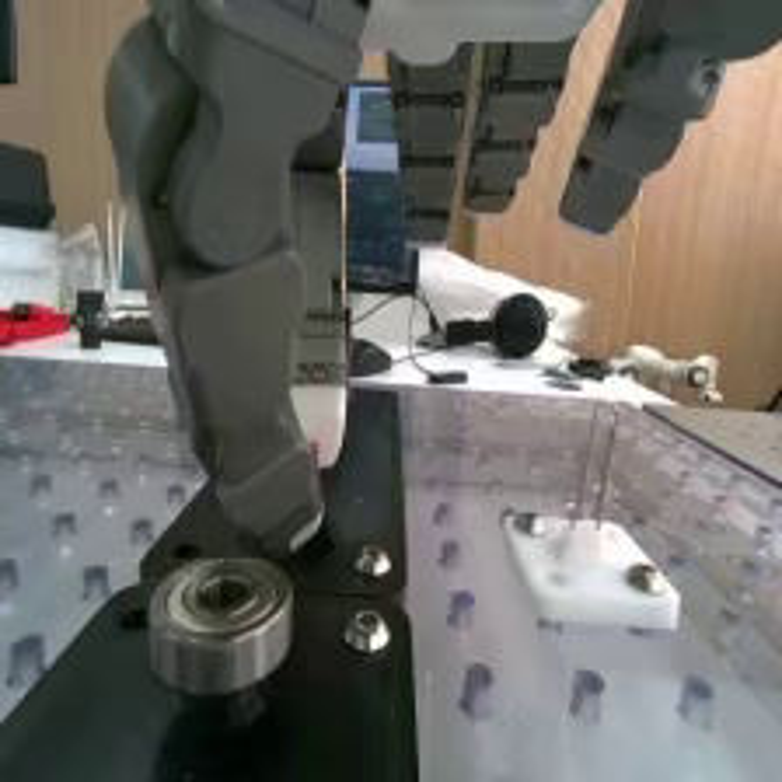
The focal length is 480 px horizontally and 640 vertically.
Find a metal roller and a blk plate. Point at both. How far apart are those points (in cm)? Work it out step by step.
Metal roller: pixel (218, 619), depth ≈ 7.8 cm
Blk plate: pixel (350, 717), depth ≈ 8.4 cm
Difference across the image ≈ 2.6 cm
Depth difference = 8.4 - 7.8 = 0.6 cm
Distance = sqrt(difference across the image^2 + depth difference^2) = sqrt(2.6^2 + 0.6^2) = 2.7 cm
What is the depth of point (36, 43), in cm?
256.0
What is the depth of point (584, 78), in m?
2.385
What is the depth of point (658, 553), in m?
0.161
